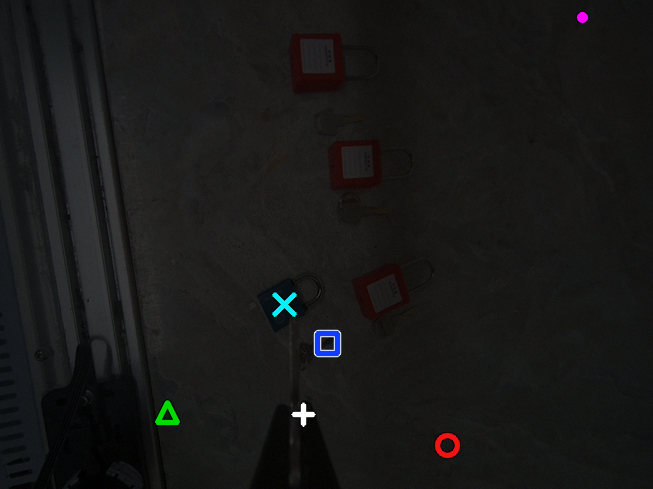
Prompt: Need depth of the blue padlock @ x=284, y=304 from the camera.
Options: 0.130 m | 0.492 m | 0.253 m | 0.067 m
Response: 0.253 m

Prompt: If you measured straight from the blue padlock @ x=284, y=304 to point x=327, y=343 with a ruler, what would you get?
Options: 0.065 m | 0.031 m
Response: 0.065 m

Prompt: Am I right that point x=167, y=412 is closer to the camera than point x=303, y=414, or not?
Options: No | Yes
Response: No

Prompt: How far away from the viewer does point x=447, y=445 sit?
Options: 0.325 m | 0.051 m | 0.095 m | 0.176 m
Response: 0.325 m

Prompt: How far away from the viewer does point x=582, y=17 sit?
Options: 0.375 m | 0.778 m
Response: 0.375 m

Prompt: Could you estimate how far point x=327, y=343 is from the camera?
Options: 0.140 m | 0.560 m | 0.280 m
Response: 0.280 m

